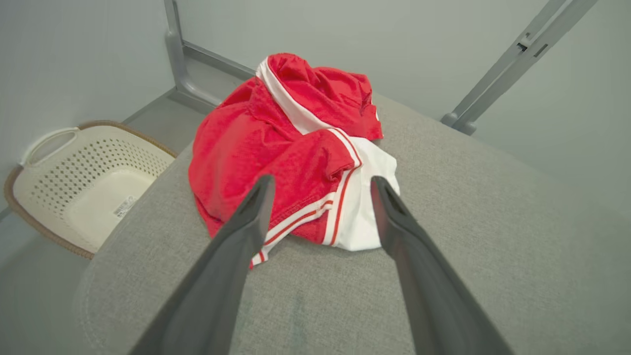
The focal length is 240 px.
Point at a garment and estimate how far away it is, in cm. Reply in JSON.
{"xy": [291, 147], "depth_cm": 23.3}
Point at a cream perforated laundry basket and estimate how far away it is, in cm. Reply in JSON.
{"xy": [74, 178], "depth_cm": 53.5}
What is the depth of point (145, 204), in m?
0.267
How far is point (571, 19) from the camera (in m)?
0.486
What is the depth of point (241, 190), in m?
0.213
